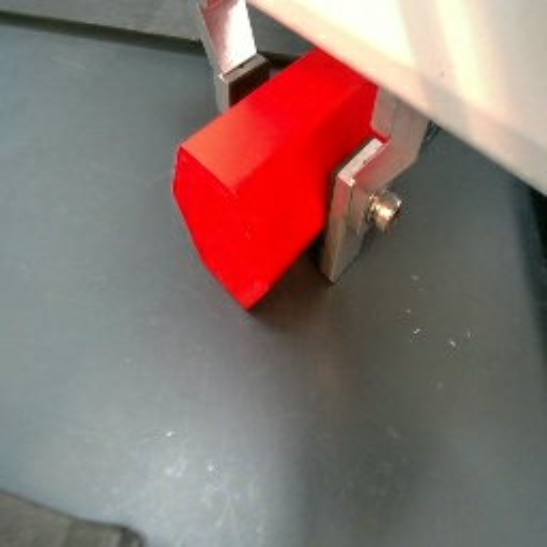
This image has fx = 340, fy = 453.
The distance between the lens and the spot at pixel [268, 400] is 4.4 inches.
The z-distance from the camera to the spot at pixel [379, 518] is 3.8 inches.
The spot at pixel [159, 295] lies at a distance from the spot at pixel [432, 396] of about 4.1 inches.
